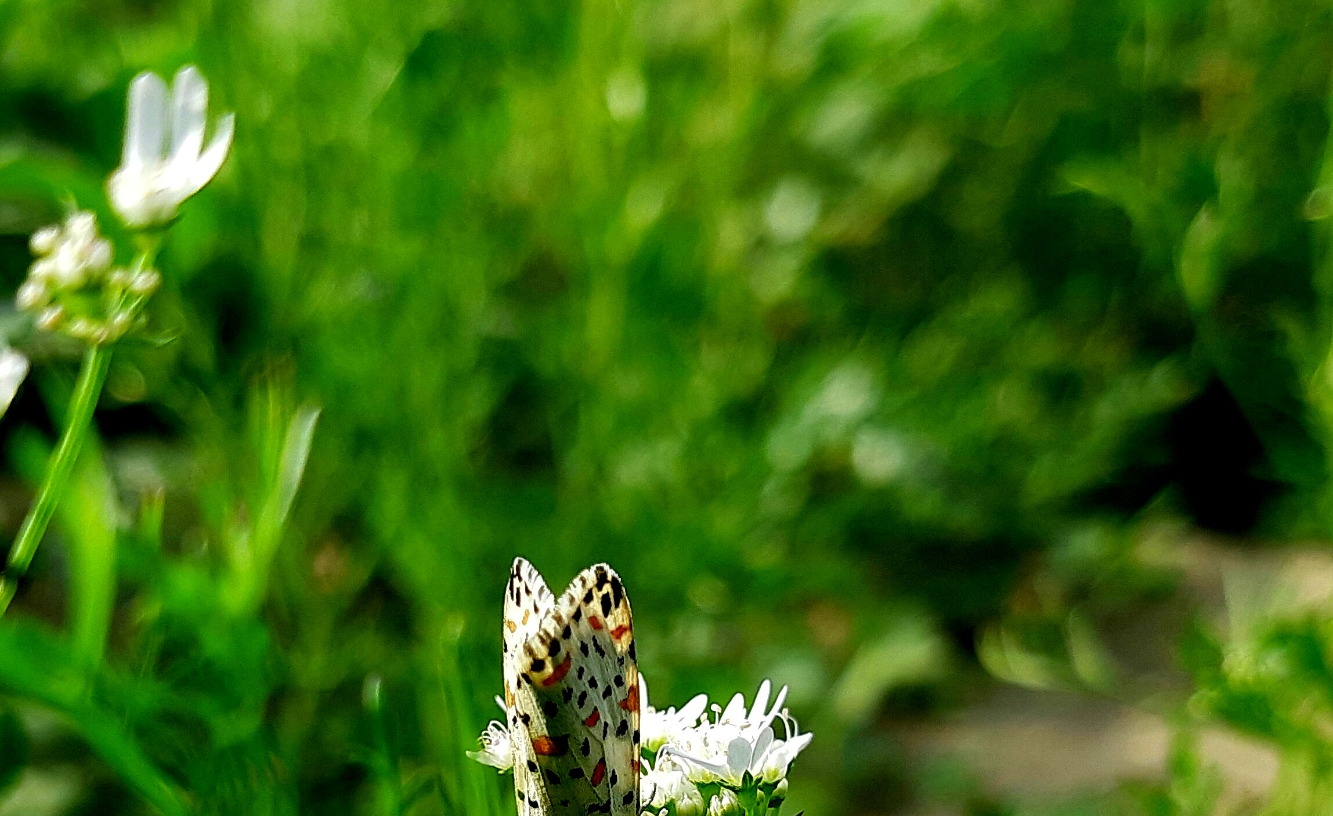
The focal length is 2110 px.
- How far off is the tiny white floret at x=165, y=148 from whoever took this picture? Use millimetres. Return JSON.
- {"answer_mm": 144}
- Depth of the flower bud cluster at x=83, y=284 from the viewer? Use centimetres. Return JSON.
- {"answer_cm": 13.4}
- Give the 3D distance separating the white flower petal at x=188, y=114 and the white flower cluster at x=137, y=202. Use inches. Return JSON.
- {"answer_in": 0.3}
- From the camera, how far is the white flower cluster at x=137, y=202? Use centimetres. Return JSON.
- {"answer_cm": 13.4}
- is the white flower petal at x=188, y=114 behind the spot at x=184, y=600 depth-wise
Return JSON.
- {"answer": false}
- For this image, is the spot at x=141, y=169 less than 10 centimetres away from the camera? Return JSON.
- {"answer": false}
